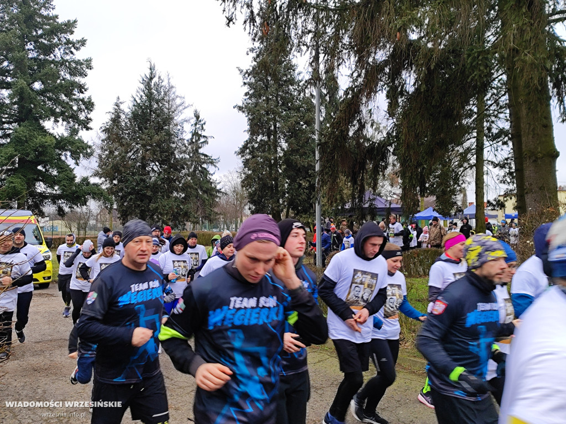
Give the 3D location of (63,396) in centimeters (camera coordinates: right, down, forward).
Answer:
(-270, 227, 554)

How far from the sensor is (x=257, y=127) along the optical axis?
1447 inches

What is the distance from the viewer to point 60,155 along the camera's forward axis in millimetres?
35656

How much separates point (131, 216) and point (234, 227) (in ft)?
64.1

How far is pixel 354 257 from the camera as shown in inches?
179

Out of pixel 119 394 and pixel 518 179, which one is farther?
pixel 518 179

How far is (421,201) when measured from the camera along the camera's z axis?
40.5 ft

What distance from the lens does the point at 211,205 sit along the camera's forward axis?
44844 mm

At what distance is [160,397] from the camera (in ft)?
11.7

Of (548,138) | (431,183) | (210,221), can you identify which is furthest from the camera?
(210,221)

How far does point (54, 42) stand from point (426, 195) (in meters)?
33.2

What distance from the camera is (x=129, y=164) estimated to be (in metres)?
37.1

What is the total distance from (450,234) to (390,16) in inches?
208

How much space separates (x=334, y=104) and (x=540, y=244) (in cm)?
891

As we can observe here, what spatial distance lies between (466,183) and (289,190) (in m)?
20.8

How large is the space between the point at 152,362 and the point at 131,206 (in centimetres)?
3570

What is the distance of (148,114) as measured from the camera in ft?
126

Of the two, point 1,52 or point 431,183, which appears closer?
point 431,183

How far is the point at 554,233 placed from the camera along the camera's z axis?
1506 millimetres

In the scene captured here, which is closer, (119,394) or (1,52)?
(119,394)

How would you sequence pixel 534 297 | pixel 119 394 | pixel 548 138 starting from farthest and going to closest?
1. pixel 548 138
2. pixel 534 297
3. pixel 119 394

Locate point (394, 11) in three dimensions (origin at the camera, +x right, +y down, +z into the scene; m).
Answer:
(2.14, -3.85, 8.65)

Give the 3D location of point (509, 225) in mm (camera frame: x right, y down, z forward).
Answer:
(11293, 674, 22422)
